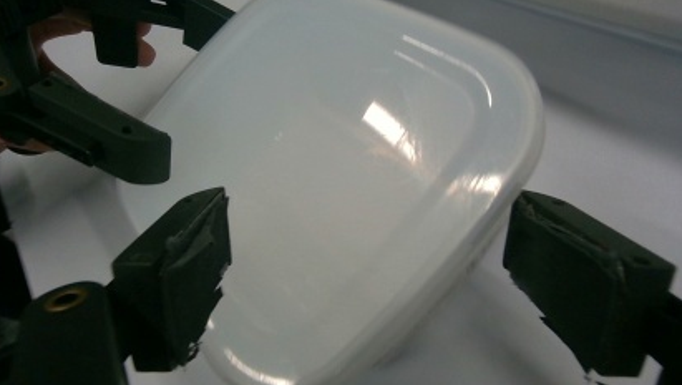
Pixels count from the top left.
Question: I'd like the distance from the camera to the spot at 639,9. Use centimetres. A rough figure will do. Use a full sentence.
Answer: From the lens, the spot at 639,9 is about 15 centimetres away.

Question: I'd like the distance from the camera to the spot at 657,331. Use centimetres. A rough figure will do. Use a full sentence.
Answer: From the lens, the spot at 657,331 is about 7 centimetres away.

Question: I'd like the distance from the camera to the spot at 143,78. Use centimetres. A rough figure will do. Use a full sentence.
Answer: From the lens, the spot at 143,78 is about 27 centimetres away.

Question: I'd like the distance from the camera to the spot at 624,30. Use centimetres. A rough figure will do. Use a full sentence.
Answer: From the lens, the spot at 624,30 is about 16 centimetres away.

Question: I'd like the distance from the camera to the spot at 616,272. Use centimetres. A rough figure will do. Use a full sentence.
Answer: From the lens, the spot at 616,272 is about 7 centimetres away.

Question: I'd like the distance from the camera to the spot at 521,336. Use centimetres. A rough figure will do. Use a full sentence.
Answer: From the lens, the spot at 521,336 is about 13 centimetres away.

